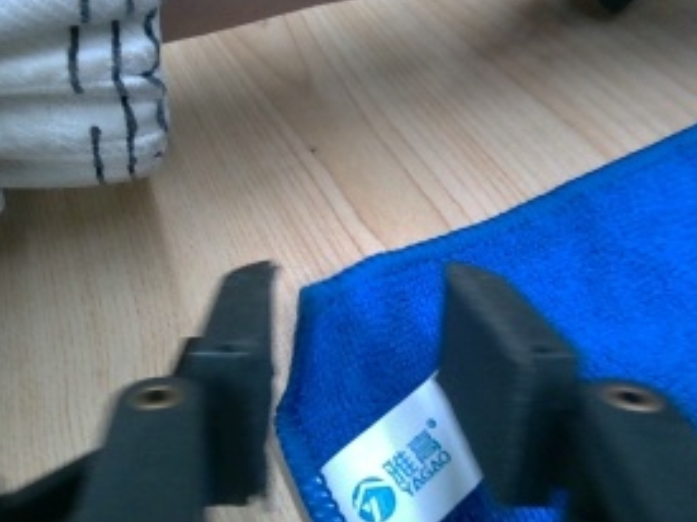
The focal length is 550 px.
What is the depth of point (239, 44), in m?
0.19
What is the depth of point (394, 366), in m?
0.12
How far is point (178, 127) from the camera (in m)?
0.17
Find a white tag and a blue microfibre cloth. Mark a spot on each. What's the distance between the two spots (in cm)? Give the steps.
White tag: at (404, 472), depth ≈ 10.9 cm
Blue microfibre cloth: at (675, 257), depth ≈ 13.1 cm
Difference across the image ≈ 8.1 cm
Depth difference = 13.1 - 10.9 = 2.2 cm
Total distance = √(difference across the image² + depth difference²) = √(8.1² + 2.2²) = 8.4 cm
